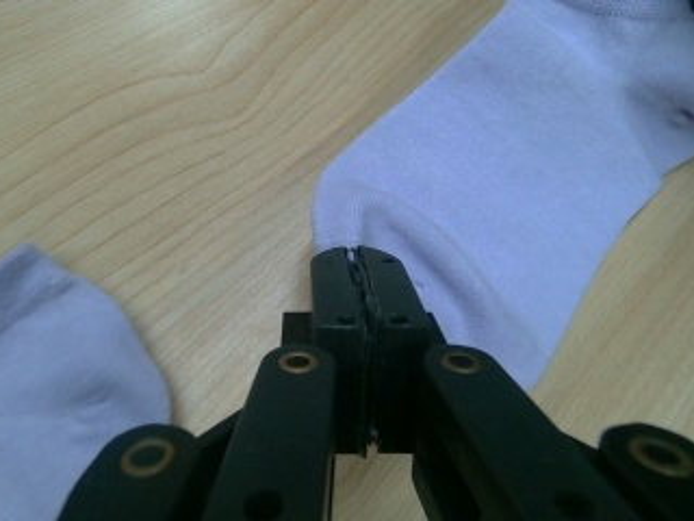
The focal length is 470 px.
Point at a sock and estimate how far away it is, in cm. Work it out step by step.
Position in the image: (493, 183)
Opposite edges: (458, 55), (636, 211)
Apparent size = √((636 − 458)² + (211 − 55)²) = 237 px
Real size ≈ 8.6 cm
Distance = focal length × real size ÷ apparent size = 470 × 8.6 ÷ 237 = 17.1 cm
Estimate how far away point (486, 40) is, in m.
0.175
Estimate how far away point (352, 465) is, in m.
0.127
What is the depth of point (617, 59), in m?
0.177
